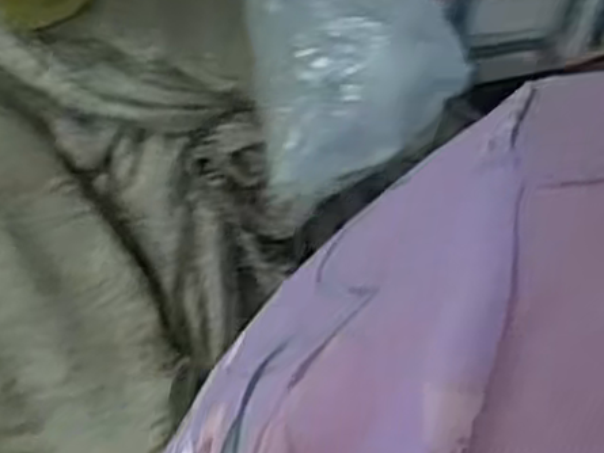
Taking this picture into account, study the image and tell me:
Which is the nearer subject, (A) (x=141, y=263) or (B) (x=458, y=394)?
(B) (x=458, y=394)

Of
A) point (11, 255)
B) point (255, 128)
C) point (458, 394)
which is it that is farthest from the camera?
point (255, 128)

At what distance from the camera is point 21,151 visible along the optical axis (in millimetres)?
891

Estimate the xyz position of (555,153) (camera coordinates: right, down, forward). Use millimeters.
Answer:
(48, -14, 209)

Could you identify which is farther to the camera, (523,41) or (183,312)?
(523,41)

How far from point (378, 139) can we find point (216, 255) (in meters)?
0.179

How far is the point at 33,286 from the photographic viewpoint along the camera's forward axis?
0.842 metres

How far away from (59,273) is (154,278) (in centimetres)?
8.7

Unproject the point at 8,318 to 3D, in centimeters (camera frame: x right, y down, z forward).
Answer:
(-24.0, 7.5, 82.6)

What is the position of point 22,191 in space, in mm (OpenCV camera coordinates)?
(-239, -30, 864)

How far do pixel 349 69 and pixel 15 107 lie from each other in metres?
0.317

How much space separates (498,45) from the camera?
1.523 metres

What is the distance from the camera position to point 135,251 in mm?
893

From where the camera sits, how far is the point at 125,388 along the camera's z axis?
84.0cm

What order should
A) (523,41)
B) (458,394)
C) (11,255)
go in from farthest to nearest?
(523,41), (11,255), (458,394)

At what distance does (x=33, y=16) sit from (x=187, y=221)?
8.96 inches

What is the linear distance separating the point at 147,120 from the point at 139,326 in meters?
0.191

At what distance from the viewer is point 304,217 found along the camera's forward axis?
91.1cm

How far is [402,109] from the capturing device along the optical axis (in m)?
0.852

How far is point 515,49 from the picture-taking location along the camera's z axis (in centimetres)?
152.3

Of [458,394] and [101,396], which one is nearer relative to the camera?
[458,394]

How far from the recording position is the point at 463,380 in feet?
0.635

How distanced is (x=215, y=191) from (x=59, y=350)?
7.96 inches
